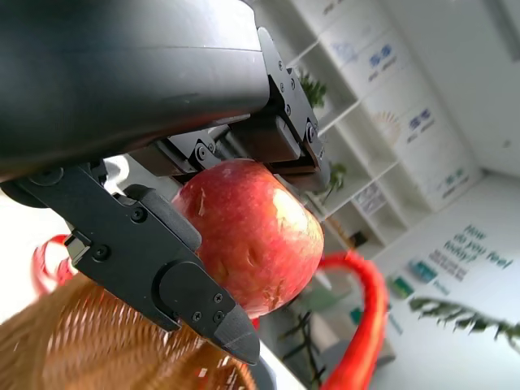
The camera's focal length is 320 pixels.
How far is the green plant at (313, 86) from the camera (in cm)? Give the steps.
Real size ~ 38.8 cm
Endpoints: (307, 73), (323, 105)
Apparent size = sqrt((323 - 307)**2 + (105 - 73)**2) = 36 px
Depth = focal length * real size / apparent size = 320 * 38.8 / 36 = 344.9 cm
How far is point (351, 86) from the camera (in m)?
3.35
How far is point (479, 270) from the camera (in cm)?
282.7
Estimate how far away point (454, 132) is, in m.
3.56
